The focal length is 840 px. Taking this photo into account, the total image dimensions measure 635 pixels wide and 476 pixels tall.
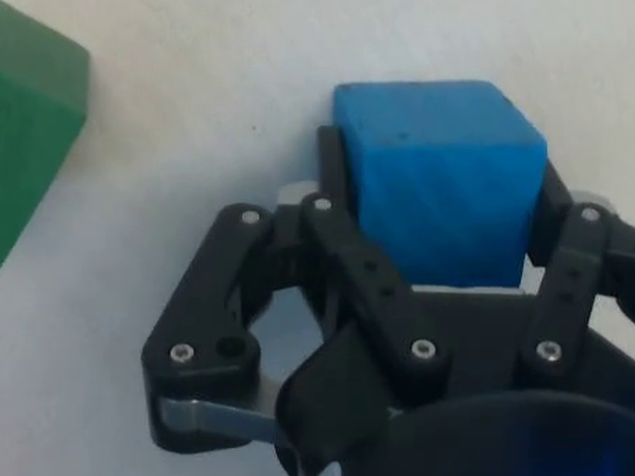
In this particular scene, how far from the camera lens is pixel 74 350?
284 mm

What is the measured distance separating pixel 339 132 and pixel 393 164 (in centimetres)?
4.0

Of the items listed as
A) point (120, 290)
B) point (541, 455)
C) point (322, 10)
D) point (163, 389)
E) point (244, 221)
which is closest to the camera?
point (541, 455)

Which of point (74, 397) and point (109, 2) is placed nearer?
point (109, 2)

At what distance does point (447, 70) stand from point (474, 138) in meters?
0.058

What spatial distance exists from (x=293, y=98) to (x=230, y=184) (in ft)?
0.109

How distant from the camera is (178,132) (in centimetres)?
25.5

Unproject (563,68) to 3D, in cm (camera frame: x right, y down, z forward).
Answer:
(7.7, -5.3, 27.1)

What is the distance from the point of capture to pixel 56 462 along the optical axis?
0.305 m

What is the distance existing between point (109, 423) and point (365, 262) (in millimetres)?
171

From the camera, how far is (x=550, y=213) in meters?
0.211

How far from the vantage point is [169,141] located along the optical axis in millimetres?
255

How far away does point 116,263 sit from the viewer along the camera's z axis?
27.1 cm

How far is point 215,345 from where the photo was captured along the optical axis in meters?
0.156

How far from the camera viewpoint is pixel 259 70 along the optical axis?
25.0 centimetres

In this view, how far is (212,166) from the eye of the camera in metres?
0.262

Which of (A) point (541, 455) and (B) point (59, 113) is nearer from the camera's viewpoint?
(A) point (541, 455)

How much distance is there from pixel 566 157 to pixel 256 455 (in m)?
0.159

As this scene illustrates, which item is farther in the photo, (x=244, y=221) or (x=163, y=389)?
(x=244, y=221)

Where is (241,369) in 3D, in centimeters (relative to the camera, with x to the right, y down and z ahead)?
(-1.4, 2.4, 15.1)

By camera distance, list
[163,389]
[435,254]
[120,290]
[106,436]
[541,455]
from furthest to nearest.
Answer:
[106,436]
[120,290]
[435,254]
[163,389]
[541,455]

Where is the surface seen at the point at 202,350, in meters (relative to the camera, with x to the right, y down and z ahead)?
(-0.021, 0.021, 0.154)

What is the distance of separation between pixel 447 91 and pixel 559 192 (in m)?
0.055
